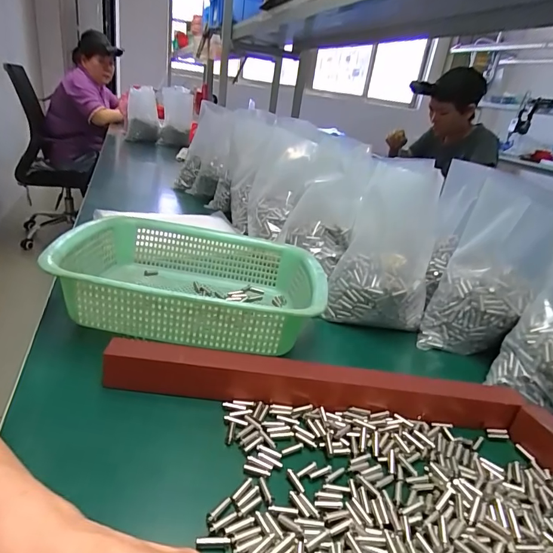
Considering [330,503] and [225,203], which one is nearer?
[330,503]

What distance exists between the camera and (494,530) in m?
0.276

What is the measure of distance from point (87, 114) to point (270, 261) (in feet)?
6.620

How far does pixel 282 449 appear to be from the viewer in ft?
1.085

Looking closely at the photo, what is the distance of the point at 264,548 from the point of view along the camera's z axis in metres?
0.248

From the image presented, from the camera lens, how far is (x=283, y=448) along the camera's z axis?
1.089 ft

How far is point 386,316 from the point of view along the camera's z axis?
1.713 ft

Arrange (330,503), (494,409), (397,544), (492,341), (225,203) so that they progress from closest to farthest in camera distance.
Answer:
(397,544)
(330,503)
(494,409)
(492,341)
(225,203)

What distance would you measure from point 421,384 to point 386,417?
46 mm

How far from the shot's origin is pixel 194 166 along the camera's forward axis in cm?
105.9

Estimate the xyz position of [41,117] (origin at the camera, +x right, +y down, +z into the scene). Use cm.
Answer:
(-121.3, -81.8, 203.3)

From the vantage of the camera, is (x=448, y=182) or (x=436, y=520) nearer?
(x=436, y=520)

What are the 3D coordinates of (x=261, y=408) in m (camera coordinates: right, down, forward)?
(-0.014, 0.123, 0.365)

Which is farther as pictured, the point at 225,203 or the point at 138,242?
the point at 225,203

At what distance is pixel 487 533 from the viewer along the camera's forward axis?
0.905ft

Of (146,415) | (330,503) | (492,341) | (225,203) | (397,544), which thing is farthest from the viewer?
(225,203)

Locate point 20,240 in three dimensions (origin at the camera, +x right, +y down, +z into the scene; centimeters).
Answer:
(-148.7, -21.0, 228.9)

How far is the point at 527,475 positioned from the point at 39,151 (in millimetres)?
2562

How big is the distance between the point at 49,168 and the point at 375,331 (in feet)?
7.784

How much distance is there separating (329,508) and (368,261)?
33.0 centimetres

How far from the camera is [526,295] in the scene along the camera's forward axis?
1.593ft

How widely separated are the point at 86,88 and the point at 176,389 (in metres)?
2.183

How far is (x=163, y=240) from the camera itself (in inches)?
22.61
